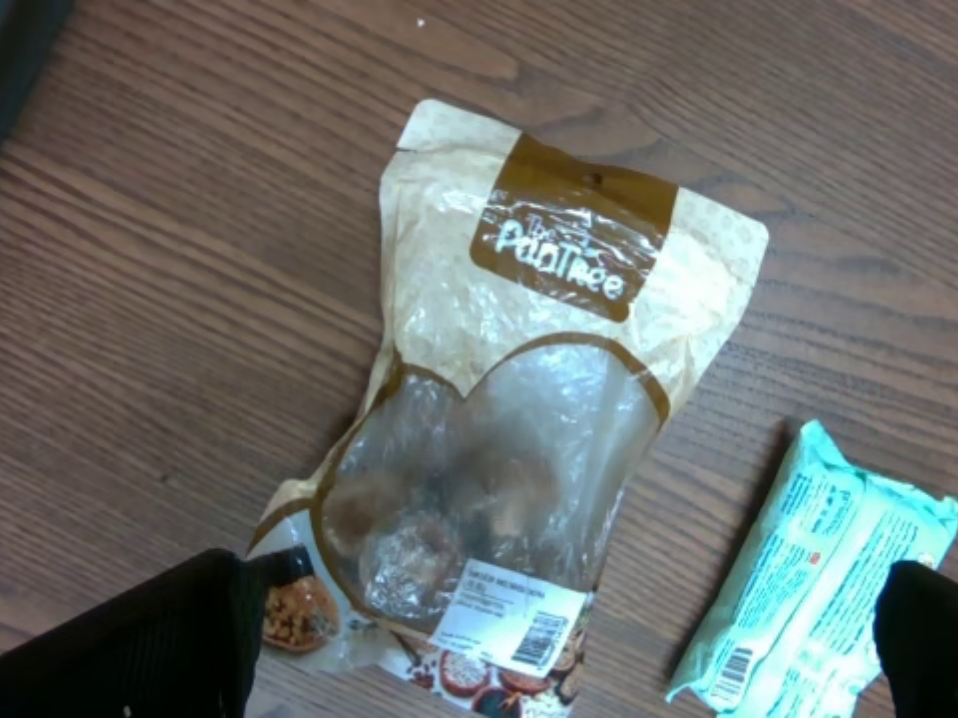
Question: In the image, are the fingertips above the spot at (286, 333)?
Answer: no

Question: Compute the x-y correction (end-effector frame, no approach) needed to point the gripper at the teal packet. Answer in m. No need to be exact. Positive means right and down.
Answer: 0.09, 0.15

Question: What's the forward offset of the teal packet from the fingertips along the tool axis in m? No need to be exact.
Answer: 0.11

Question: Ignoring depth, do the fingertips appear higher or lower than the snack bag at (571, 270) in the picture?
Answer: lower

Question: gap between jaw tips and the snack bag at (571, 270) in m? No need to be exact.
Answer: 0.17

